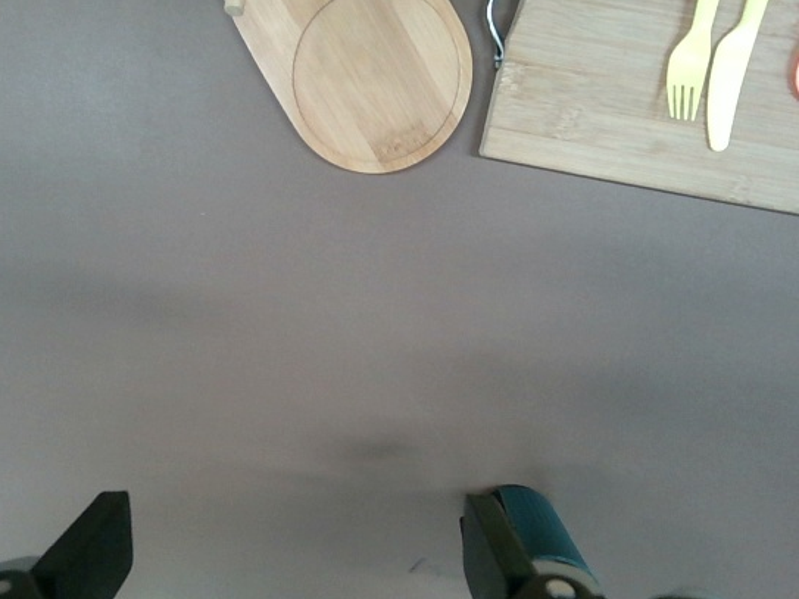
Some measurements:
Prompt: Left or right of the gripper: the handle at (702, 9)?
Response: right

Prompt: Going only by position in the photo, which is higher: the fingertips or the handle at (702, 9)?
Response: the handle at (702, 9)

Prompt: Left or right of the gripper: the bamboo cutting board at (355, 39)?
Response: right

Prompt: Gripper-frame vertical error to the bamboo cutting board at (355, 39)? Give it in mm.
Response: 233 millimeters up

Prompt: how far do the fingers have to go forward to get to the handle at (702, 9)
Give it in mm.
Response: 231 millimeters

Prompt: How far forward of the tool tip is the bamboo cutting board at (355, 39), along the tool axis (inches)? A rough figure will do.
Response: 10 inches

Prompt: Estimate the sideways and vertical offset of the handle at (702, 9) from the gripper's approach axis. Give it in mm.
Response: 253 millimeters right, 242 millimeters up

